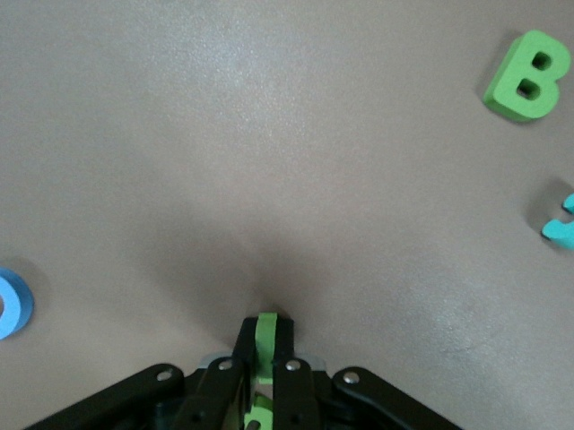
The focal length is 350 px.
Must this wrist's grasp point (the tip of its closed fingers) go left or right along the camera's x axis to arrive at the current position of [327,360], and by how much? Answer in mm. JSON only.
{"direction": "right", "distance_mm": 28}

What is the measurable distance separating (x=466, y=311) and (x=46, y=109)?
205mm

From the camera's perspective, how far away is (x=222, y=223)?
6.02 inches

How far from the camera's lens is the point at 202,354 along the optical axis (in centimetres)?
16.0

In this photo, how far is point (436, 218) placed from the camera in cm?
15.2

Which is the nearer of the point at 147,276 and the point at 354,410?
the point at 354,410

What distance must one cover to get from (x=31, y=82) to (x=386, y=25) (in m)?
0.151

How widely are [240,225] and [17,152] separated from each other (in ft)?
0.335

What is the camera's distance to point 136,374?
11.6 cm

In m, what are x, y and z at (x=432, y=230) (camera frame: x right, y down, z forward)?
(0.063, 0.005, 0.153)

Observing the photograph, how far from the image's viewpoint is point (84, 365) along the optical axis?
0.161 metres

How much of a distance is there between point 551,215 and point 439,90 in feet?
0.243

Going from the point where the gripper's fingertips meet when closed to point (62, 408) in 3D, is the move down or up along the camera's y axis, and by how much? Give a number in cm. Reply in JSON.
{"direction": "down", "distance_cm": 2.7}

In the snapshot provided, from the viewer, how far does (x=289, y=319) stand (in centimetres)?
15.8

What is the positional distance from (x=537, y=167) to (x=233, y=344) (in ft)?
0.510

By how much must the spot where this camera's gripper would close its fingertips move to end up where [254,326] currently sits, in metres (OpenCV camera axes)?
(-0.005, -0.015, -0.011)

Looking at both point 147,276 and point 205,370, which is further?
point 147,276

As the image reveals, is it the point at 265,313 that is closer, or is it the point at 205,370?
the point at 205,370

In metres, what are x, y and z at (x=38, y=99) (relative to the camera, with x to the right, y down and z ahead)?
(-0.108, -0.051, 0.147)

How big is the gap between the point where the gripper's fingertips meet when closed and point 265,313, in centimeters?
2.3

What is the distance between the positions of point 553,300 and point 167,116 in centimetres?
19.0

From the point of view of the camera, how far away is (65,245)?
154mm

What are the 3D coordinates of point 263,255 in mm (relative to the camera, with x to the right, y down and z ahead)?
(-12, 16, 154)

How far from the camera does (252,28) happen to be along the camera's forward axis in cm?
14.4

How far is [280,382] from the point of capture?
0.113 m
